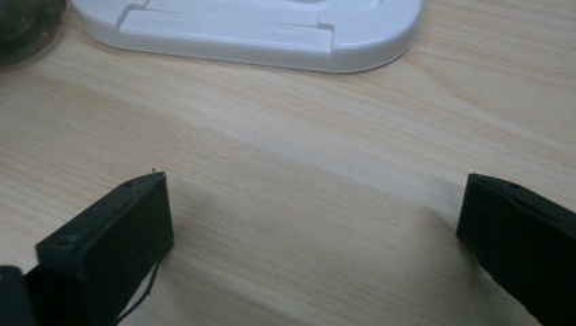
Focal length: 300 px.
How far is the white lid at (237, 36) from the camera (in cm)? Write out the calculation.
Actual size ≈ 14.7 cm
Edges: (93, 36), (415, 36)
Apparent size = 415 − 93 = 322 px
Depth = focal length × actual size ÷ apparent size = 300 × 14.7 ÷ 322 = 13.7 cm
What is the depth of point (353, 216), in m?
0.100
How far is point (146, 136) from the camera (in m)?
0.116
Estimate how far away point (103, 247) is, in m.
0.057
